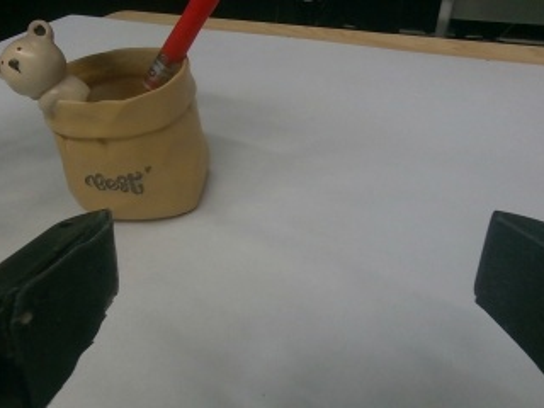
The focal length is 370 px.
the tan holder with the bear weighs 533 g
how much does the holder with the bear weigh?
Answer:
it weighs 533 g.
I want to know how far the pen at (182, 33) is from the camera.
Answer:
176 mm.
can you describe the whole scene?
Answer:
a mostly empty white surface fills the view, with a tan pot decorated with a bear at the upper left and a red stick poking out of it. two dark gripper fingers come in from the left and right sides. the background past the table's edge is dark.
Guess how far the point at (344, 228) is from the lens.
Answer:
Around 198 mm.
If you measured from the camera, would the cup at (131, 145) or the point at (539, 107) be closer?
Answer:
It's the cup at (131, 145).
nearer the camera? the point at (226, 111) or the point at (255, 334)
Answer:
The closer one is the point at (255, 334).
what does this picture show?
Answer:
a tan sack-shaped holder with a little bear on its rim and a red pencil-like stick inside, sitting on a white surface in front of a gripper.
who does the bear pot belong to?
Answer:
can't tell from the photo
